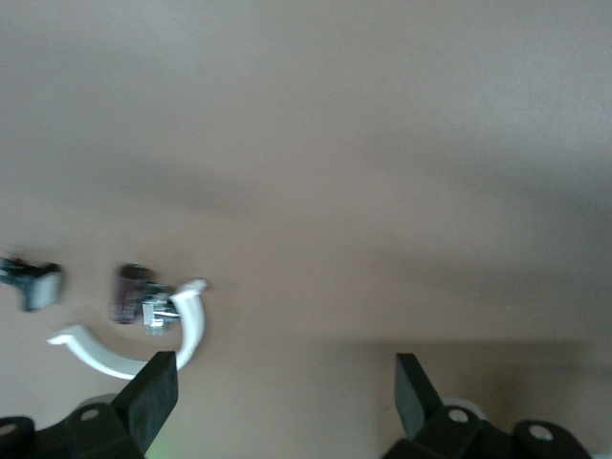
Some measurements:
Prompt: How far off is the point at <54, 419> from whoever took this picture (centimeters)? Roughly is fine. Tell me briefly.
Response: Around 50 centimeters.

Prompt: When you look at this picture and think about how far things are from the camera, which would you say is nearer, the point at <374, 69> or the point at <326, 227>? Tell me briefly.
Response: Closer: the point at <374, 69>

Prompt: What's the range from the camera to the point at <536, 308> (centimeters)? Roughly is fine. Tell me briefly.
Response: 38 centimeters, roughly.

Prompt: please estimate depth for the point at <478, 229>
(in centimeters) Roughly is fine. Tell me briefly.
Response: 36 centimeters, roughly.

